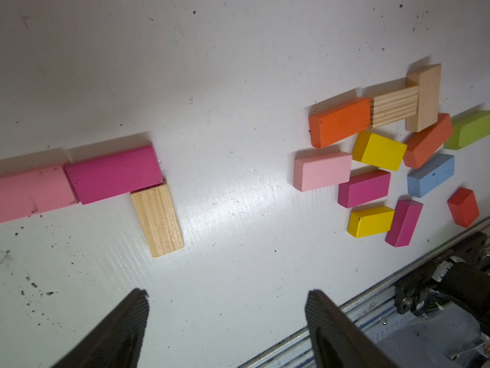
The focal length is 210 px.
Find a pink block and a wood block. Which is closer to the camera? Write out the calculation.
Pink block: pixel (1, 200), depth ≈ 13.6 cm
Wood block: pixel (338, 123), depth ≈ 19.5 cm
Depths: 13.6 < 19.5
Answer: pink block
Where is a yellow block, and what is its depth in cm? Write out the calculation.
Position in the image: (371, 221)
Edge pixels: (348, 226), (393, 217)
Apparent size = √((393 − 348)² + (226 − 217)²) = 46 px
Actual size ≈ 5.9 cm
Distance from the camera = focal length × actual size / apparent size = 210 × 5.9 / 46 = 26.9 cm
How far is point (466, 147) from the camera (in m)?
0.28
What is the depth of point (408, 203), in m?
0.27
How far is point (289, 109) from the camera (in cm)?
19.2
